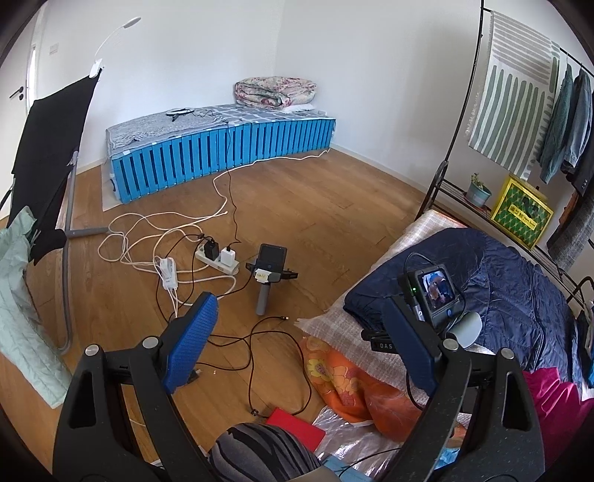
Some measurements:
far object point (272, 231) vs point (176, 374) - point (272, 231)
farther from viewpoint point (198, 344) vs point (467, 192) - point (467, 192)
point (271, 320) observed depth - 26 in
point (198, 344) ↔ point (271, 320) distance - 24 in
point (338, 217) vs point (366, 150) farther - point (366, 150)
